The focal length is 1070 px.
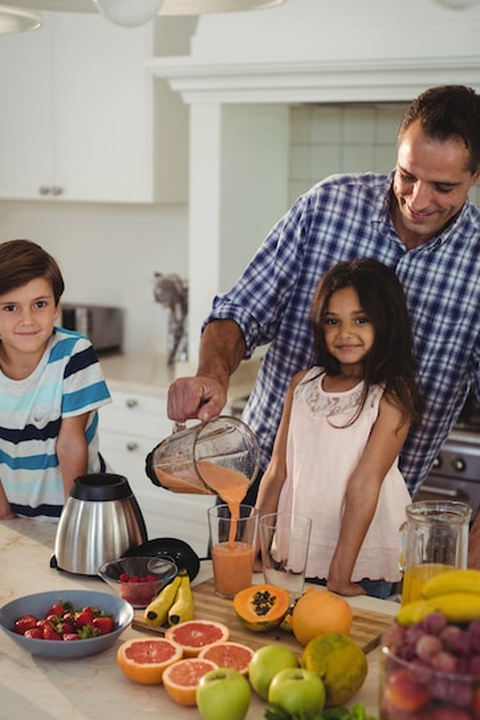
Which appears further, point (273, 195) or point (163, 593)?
point (273, 195)

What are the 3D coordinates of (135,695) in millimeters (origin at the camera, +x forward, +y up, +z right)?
(1457, -459, -142)

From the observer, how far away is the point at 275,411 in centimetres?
240

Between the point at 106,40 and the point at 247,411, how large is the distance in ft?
6.34

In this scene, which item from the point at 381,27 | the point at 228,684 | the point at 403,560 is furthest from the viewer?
the point at 381,27

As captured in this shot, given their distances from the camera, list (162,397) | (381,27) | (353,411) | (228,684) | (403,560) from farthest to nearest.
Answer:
1. (162,397)
2. (381,27)
3. (353,411)
4. (403,560)
5. (228,684)

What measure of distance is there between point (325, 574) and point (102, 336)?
2.44 m

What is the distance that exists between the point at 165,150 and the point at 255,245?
0.50 metres

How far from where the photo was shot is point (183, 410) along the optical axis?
6.24 feet

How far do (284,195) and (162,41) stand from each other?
2.29ft

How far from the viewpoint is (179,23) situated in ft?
12.8

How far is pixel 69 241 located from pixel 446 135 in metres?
2.82

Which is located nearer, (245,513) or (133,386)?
(245,513)

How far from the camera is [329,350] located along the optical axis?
2.22 metres

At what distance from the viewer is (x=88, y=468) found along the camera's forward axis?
2297 millimetres

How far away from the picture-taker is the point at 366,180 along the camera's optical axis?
2318 mm

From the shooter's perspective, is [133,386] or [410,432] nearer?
[410,432]

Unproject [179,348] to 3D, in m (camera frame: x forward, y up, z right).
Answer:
(4.10, 0.05, -0.23)

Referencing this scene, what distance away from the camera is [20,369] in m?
2.29

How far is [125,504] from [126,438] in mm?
1885

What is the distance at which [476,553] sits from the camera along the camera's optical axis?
71.5 inches

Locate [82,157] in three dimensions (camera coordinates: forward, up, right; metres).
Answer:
(4.01, 0.76, -0.59)

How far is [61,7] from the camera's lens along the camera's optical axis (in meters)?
1.43
